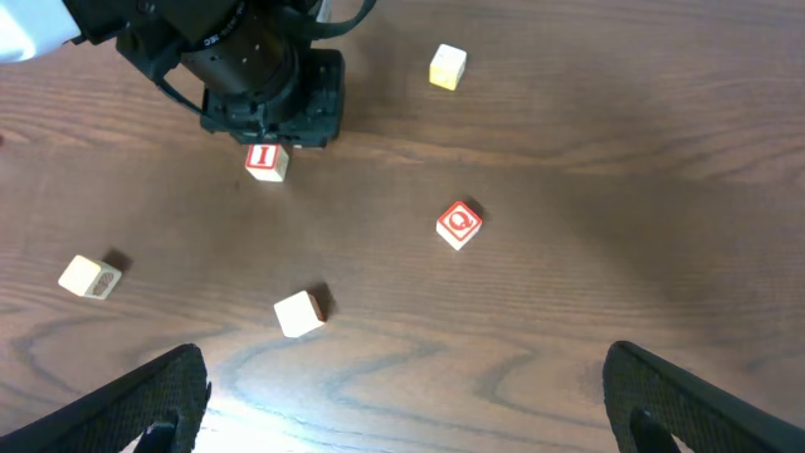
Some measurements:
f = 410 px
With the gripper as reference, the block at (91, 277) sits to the left.
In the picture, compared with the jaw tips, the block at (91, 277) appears higher.
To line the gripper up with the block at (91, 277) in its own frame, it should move 11.3 in left and 5.1 in down.
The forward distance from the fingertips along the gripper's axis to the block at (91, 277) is 9.8 in.
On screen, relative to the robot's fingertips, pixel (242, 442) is lower.
